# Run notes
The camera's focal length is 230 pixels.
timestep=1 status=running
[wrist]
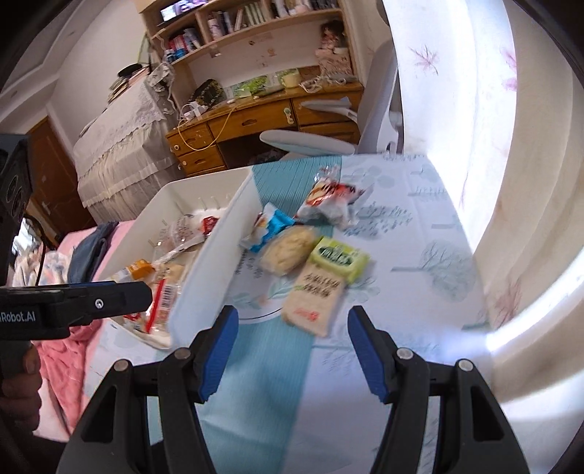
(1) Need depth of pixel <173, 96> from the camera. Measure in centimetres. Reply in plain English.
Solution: Somewhere near 106.8 centimeters.
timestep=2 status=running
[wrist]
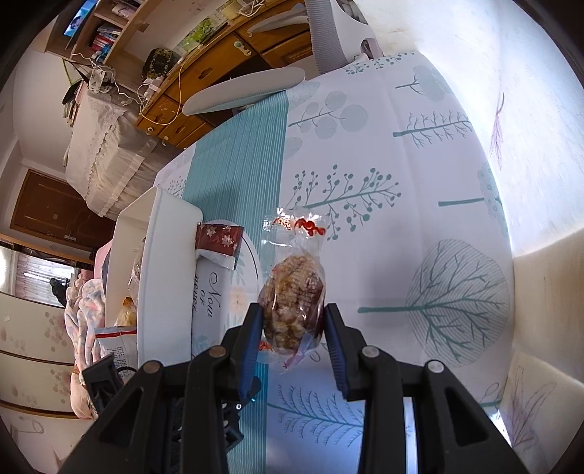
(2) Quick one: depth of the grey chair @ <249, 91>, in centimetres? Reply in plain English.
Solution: The grey chair @ <249, 91> sits about 28.1 centimeters away.
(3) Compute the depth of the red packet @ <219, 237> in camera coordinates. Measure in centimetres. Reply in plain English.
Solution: 26.7 centimeters or so.
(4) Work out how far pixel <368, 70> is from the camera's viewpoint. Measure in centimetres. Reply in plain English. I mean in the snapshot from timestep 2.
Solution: That's 20.9 centimeters.
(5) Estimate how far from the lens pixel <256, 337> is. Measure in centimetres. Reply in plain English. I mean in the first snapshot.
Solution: It's 26.1 centimeters away.
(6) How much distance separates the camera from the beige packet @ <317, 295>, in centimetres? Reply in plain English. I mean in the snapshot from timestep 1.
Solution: Around 26.4 centimeters.
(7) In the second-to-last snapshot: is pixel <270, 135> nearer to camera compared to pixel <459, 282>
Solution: Nope
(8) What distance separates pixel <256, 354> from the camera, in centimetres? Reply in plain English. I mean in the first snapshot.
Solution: Roughly 24.5 centimeters.
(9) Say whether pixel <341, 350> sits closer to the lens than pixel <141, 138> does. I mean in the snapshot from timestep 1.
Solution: Yep
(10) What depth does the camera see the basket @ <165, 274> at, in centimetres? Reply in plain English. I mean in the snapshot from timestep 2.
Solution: The depth is 24.6 centimeters.
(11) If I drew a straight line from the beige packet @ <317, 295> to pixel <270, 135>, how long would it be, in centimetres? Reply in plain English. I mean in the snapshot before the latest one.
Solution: Straight line: 41.0 centimeters.
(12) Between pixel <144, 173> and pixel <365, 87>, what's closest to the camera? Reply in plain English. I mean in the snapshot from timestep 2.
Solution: Pixel <365, 87> is closer to the camera.
